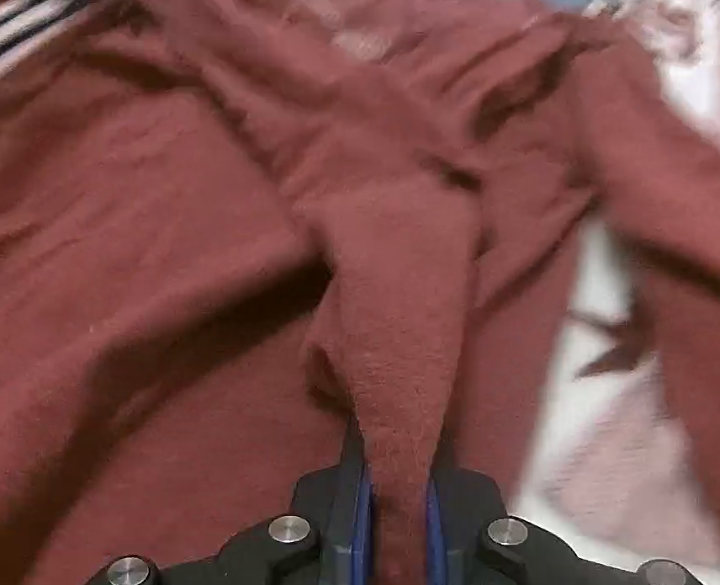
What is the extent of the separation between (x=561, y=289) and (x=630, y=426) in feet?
0.168

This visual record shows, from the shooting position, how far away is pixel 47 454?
4.52 inches

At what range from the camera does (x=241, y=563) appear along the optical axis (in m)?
0.071

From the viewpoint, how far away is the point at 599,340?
0.159 m

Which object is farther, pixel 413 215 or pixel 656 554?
pixel 413 215

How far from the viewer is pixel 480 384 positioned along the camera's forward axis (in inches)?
5.56

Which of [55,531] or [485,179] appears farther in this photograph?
[485,179]

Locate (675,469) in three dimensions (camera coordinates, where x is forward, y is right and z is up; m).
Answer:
(0.122, 0.090, -0.051)

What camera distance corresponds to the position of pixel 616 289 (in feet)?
0.563

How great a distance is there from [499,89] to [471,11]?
133mm

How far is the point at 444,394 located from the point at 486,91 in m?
0.144

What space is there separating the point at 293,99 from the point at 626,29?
23.5 centimetres

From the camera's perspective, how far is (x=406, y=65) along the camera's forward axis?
233 millimetres

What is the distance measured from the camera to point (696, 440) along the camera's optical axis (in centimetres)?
12.2

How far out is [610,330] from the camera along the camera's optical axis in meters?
0.161

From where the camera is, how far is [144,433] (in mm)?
130

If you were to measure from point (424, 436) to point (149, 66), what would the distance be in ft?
0.729

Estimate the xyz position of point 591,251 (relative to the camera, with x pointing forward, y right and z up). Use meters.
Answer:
(0.180, 0.087, 0.016)

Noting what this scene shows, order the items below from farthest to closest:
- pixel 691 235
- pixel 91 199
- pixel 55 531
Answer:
pixel 91 199 > pixel 691 235 > pixel 55 531

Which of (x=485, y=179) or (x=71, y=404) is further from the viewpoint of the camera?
(x=485, y=179)

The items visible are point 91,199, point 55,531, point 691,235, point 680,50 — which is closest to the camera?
point 55,531

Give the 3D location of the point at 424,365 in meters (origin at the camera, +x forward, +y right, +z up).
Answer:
(0.126, 0.016, -0.018)

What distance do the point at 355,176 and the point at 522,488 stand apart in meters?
0.115
